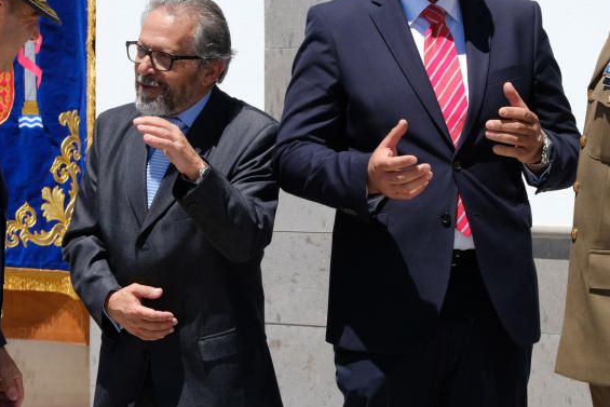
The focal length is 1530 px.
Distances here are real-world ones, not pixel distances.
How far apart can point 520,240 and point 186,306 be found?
885mm

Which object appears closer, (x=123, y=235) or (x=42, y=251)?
(x=123, y=235)

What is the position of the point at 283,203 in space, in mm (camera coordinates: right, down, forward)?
(-90, 0, 6360)

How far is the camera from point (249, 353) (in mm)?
4035

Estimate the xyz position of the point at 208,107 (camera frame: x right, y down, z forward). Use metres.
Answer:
(-0.26, -0.26, 4.12)

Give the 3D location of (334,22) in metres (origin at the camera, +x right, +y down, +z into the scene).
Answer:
(0.08, -0.47, 3.93)

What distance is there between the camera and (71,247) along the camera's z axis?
4171 mm

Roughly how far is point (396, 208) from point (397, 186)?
26cm

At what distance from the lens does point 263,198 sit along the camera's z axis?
4.05 m

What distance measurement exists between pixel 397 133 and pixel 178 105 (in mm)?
772

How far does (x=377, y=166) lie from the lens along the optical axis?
3.54m

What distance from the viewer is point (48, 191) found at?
743 cm

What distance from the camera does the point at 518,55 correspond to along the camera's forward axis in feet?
12.9

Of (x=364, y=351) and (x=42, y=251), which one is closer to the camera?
(x=364, y=351)

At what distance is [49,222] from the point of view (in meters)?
7.42

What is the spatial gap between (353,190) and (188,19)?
73 centimetres

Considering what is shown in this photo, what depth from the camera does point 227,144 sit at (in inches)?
161

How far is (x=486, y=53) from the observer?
3.89 meters

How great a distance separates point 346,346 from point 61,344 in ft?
12.9

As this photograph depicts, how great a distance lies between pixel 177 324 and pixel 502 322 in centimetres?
85
